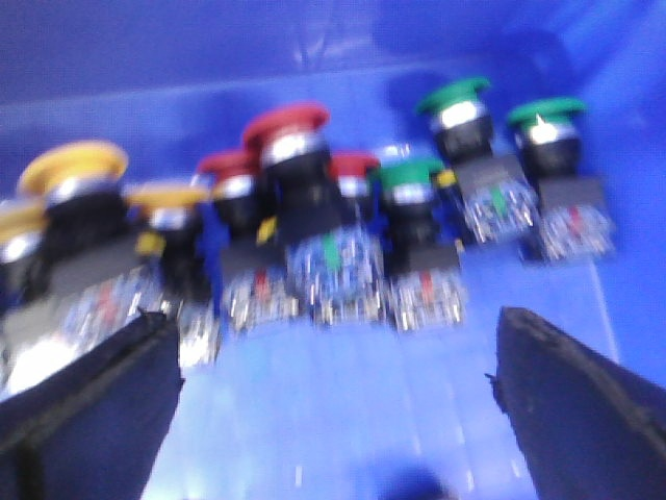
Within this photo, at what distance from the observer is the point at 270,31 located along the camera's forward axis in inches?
8.46

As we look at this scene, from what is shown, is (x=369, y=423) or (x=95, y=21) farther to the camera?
(x=369, y=423)

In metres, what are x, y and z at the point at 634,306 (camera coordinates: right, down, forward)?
(0.146, 0.038, 0.252)

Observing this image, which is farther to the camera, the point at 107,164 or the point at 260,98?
the point at 260,98

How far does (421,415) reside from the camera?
0.25m

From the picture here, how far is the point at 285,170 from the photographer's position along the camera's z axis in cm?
20.5

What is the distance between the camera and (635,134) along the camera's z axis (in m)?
0.23

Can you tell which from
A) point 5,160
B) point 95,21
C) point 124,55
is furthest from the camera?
point 5,160

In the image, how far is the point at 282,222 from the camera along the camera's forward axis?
20.4 centimetres

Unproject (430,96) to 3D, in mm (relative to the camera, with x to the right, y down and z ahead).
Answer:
(46, -63, 245)

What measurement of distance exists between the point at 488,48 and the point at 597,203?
97mm

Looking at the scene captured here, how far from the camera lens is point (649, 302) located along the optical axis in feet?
0.80

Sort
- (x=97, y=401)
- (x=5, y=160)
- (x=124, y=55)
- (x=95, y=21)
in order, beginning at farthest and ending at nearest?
(x=5, y=160)
(x=124, y=55)
(x=95, y=21)
(x=97, y=401)

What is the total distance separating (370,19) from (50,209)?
149 mm

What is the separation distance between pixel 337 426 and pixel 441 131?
0.487 feet

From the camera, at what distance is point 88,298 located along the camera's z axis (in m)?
0.18

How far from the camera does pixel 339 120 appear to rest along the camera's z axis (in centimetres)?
26.4

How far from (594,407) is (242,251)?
16.4 centimetres

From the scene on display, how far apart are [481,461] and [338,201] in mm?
146

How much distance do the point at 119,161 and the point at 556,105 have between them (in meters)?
0.20

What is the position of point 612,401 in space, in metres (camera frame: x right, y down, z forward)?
(0.040, 0.025, 0.075)

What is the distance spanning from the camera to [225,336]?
0.24 m
